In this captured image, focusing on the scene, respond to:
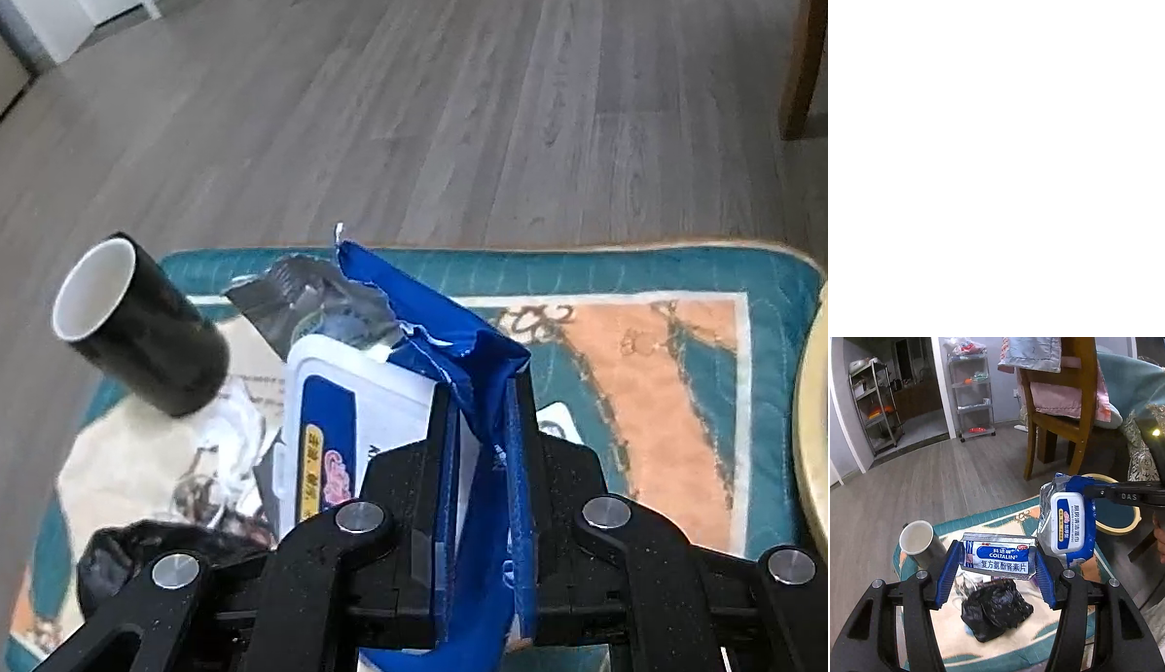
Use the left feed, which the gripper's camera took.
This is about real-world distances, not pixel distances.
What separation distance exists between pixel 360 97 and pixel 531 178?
0.412m

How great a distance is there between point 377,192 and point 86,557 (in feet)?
2.144

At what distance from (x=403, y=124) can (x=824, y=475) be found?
2.669ft

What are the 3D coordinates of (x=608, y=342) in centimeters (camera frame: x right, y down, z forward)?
(10.9, 0.5, 32.5)

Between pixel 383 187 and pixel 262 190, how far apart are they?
236 mm

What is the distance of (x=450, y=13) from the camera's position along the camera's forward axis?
3.420 feet

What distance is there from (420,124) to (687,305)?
66.4 cm

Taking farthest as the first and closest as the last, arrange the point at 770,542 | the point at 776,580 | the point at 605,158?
the point at 605,158 → the point at 770,542 → the point at 776,580

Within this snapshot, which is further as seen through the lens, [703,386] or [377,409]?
[703,386]

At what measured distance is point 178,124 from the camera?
3.997 feet

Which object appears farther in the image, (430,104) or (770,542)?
(430,104)

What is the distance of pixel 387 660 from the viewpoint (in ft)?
0.558

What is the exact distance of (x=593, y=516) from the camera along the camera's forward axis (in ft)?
0.261

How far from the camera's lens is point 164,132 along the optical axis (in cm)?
122.6

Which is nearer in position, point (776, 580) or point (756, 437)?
point (776, 580)

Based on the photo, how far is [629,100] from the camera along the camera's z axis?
0.746m

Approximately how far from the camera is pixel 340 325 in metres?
0.160

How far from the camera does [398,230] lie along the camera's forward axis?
0.776 metres

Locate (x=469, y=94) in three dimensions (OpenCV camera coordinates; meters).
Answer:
(0.081, -0.374, 0.877)

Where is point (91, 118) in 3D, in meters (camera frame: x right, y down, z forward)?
(-0.981, -0.601, 1.510)

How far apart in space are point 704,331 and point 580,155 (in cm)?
48.6

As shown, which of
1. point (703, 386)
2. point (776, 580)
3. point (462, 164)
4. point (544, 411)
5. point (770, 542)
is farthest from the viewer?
point (462, 164)

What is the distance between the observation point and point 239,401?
1.321 feet
